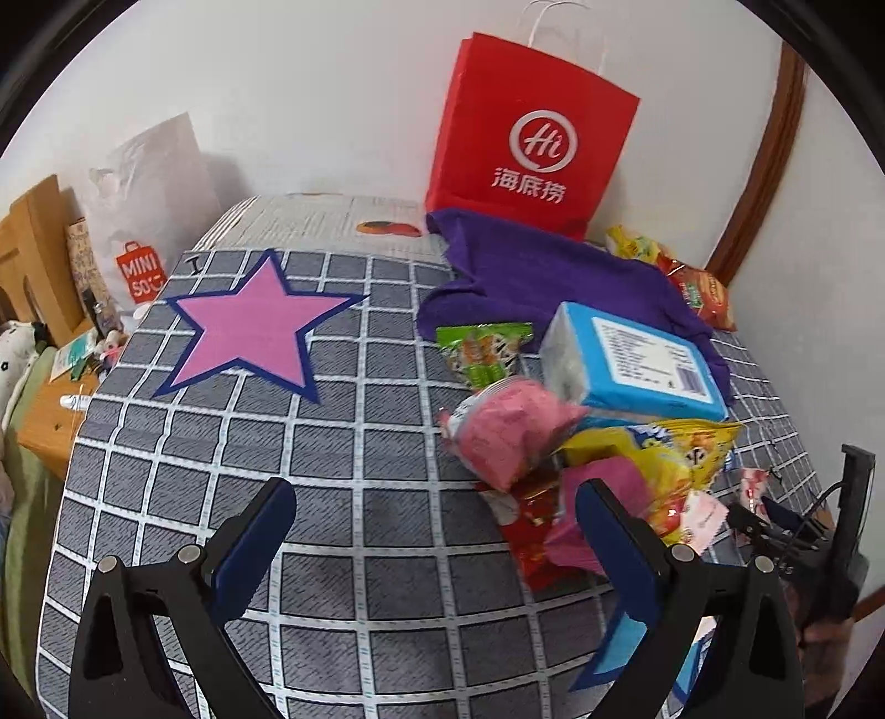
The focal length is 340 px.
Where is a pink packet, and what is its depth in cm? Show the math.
Pixel: (504, 432)
Opposite edges: (464, 464), (544, 387)
Apparent size = √((544 - 464)² + (464 - 387)²) = 111 px
Real size ≈ 5.9 cm
Depth = focal length × real size / apparent size = 340 × 5.9 / 111 = 18.1 cm
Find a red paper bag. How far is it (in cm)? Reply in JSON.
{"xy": [526, 139], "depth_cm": 31.3}
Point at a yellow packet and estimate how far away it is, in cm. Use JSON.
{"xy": [653, 459], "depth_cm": 13.0}
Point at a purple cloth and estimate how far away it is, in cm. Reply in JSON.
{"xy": [553, 277], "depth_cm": 37.5}
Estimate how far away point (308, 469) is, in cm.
17.7
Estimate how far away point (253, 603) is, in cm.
12.0
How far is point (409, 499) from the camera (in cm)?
17.9
